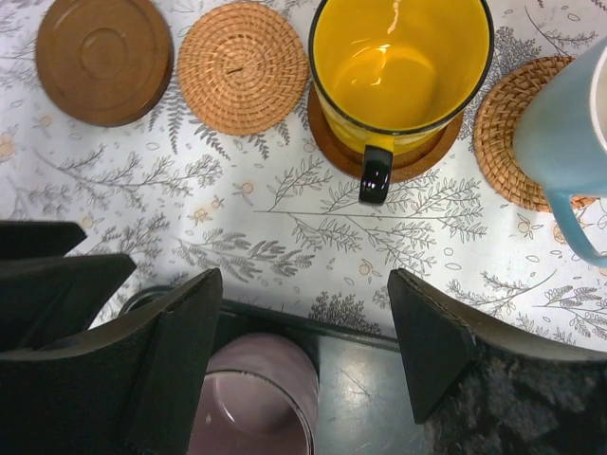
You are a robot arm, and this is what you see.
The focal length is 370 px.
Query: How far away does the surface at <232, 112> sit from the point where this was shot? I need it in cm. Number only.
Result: 27.6
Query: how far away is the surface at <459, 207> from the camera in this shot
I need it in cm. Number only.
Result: 26.7
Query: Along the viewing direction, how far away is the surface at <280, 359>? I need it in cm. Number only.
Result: 22.9
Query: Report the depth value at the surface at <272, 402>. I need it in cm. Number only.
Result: 28.1
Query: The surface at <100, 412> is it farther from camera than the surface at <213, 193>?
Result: no
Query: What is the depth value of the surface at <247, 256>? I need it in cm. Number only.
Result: 28.4
